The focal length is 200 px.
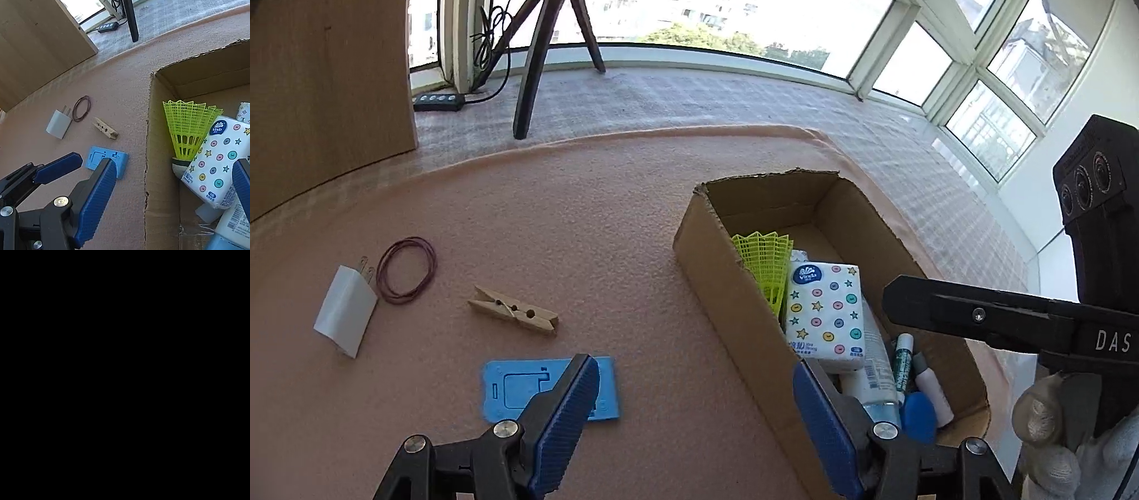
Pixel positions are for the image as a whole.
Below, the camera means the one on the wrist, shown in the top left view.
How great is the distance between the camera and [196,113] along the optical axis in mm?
182

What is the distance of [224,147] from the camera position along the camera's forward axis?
6.16 inches

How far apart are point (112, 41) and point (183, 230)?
412 mm

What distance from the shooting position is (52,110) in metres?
0.483

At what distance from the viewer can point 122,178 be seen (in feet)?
0.899

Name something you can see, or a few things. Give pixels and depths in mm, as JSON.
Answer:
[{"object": "star-patterned tissue pack", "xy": [224, 160], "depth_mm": 151}, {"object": "yellow-green shuttlecock", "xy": [187, 127], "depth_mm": 188}]

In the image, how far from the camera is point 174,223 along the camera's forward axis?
19.0cm

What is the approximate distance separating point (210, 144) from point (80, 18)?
555 mm

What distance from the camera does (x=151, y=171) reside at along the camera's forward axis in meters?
0.184

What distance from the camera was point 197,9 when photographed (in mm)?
326

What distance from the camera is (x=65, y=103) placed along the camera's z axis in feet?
1.483

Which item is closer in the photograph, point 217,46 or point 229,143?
point 229,143

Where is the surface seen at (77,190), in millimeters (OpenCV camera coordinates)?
(-24, 31, 94)

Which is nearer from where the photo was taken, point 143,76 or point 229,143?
point 229,143

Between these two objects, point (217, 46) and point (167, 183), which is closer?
point (167, 183)

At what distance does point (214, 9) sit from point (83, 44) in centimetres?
29.9

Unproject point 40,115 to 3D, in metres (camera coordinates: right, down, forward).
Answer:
(-0.229, -0.020, 0.518)

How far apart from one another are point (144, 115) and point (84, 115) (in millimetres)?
138
